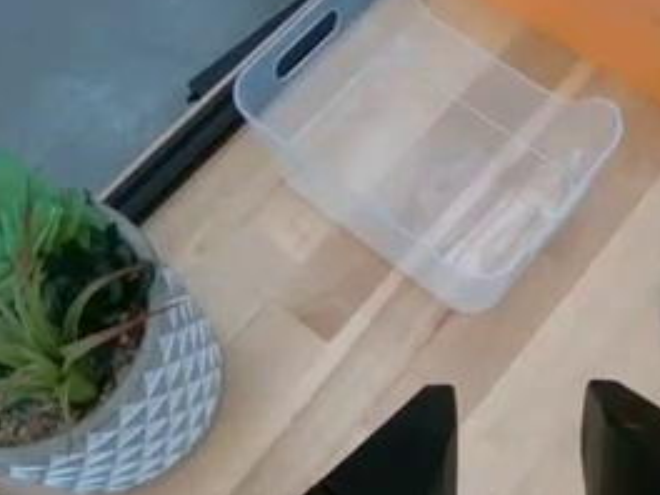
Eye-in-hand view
How far is the spot at pixel [351, 368] from the spot at pixel [333, 133]? (Unit: cm)
around 16.3 cm

How far is the spot at pixel [628, 481] from the spot at pixel [218, 176]? (Unit: cm)
around 48.5 cm

How far is the spot at pixel [328, 236] from the spot at pixel [296, 431]? (Unit: cm)
around 12.6 cm

Under 30 cm from the camera, the spot at pixel [218, 176]? Write 1 for yes and 0 for no.
0

Tell me the distance from the camera to the spot at pixel [156, 106]. (Unit: cm)
around 159.7 cm

Which is nearer to the camera, would you say: the spot at pixel [351, 368] or the spot at pixel [628, 481]?
the spot at pixel [628, 481]

How far from the camera would you say the spot at pixel [328, 236] is? (Unit: cm)
around 52.2 cm

How far away does the spot at pixel [296, 431] sit from the point where this was shot? (Unit: cm)
around 47.2 cm

